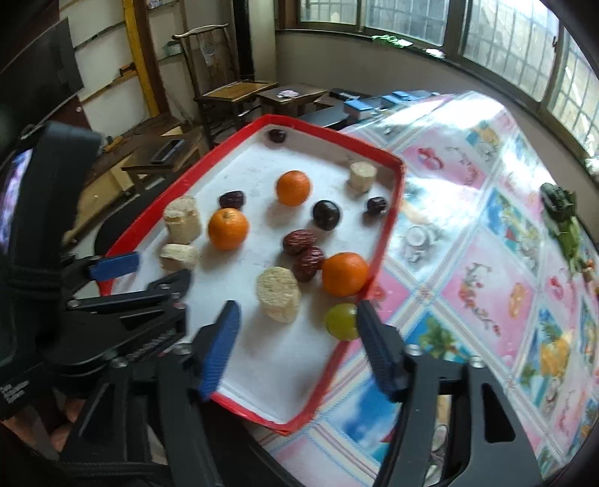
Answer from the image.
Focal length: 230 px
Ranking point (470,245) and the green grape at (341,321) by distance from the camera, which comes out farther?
Point (470,245), it's more distant.
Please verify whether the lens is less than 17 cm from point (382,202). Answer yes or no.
No
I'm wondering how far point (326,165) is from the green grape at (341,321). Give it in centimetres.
Approximately 19.7 cm.
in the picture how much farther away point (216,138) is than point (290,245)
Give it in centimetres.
142.1 cm more distance.
